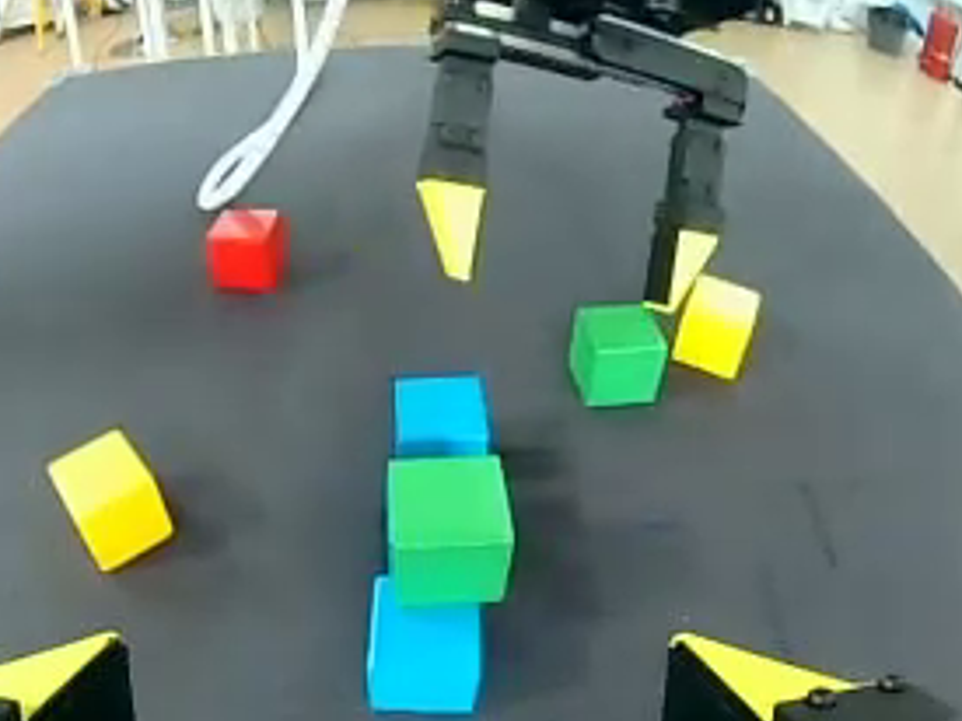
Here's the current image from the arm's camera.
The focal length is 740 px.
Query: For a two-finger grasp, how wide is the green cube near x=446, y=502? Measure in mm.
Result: 30
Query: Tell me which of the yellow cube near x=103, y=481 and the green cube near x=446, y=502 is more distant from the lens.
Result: yellow cube
